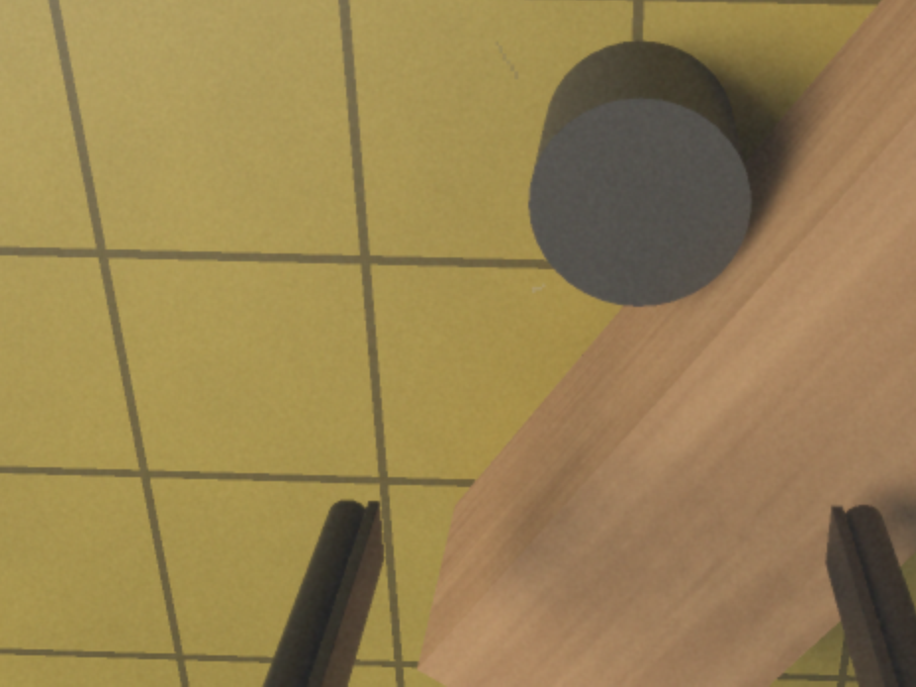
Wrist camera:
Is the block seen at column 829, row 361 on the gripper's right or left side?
right
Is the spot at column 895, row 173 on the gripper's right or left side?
right
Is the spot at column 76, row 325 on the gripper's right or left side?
left
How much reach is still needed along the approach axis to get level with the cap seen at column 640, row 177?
1.9 cm
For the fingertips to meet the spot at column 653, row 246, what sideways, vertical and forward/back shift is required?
right 0.7 cm, up 3.4 cm, forward 2.0 cm
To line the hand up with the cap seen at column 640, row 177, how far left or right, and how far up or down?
right 0.5 cm, up 4.4 cm
